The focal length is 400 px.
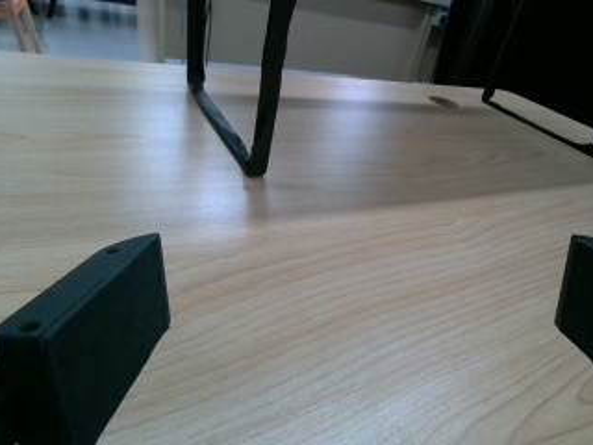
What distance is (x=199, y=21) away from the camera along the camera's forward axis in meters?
0.39

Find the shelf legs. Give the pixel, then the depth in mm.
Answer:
(267, 112), 265 mm

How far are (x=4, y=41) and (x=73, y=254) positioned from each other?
2666mm

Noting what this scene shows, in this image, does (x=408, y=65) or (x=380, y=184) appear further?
(x=408, y=65)

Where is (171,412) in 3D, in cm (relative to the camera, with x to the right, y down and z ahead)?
(-4.5, 6.8, 14.7)

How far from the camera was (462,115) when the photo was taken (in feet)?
1.72

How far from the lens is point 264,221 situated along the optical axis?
254 millimetres

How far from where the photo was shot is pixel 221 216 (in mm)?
251

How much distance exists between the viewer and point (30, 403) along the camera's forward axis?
2.36 inches

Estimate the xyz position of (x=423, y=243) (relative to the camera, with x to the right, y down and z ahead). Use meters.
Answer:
(0.084, 0.014, 0.260)

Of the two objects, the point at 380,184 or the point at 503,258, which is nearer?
the point at 503,258

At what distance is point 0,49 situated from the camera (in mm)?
2126

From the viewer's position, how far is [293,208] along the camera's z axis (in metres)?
0.27

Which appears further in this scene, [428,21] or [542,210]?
[428,21]

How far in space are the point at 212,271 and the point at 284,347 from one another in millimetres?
58

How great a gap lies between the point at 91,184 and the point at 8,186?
42mm

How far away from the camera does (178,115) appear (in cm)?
36.5

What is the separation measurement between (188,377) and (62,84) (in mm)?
335
